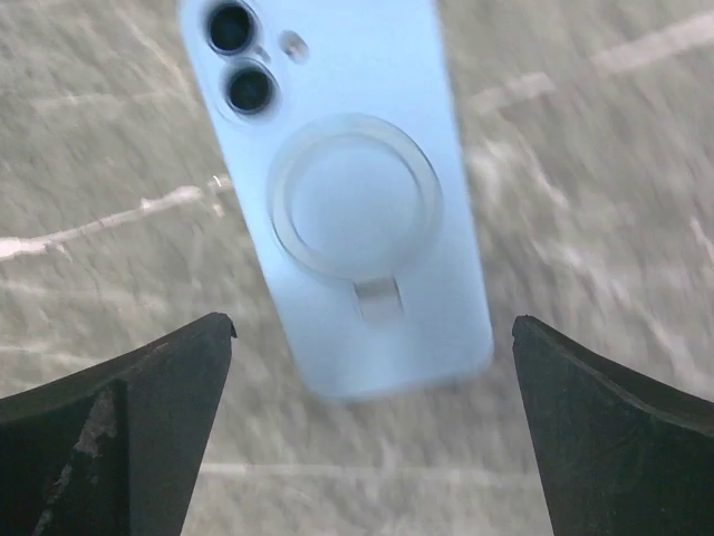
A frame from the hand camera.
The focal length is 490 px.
The distance between the lens and pixel (x=9, y=513) is 6.7 cm.
The z-distance from the camera to pixel (x=672, y=461) is 6.3 cm.
The 3D distance between pixel (x=584, y=76) and pixel (x=672, y=461) comes to 13.3 cm.
